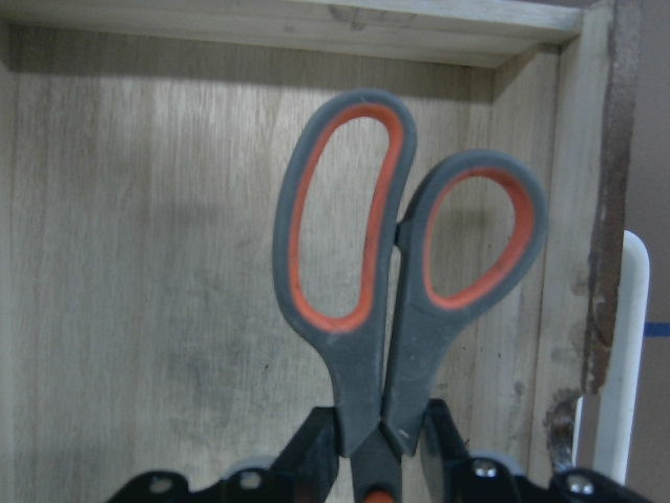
**Tell me the distance from the viewpoint to the spot at pixel column 304, row 47.**
20.9 centimeters

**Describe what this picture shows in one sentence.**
A robot gripper holds a pair of grey and orange scissors above a shallow wooden box or drawer.

**How far from the spot at pixel column 608, row 193 is the point near column 137, row 272?**
18.7 centimeters

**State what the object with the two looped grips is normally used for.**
cutting things such as paper

**Is the spot at pixel column 258, row 20 nearer the camera than the point near column 137, row 272 is? Answer yes or no.**
yes

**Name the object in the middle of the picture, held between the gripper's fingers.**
a pair of scissors

**Depth reading at the spot at pixel column 263, row 128?**
21.2 centimeters

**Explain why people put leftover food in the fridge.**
The cold slows the growth of germs, so the food stays fresh for longer.

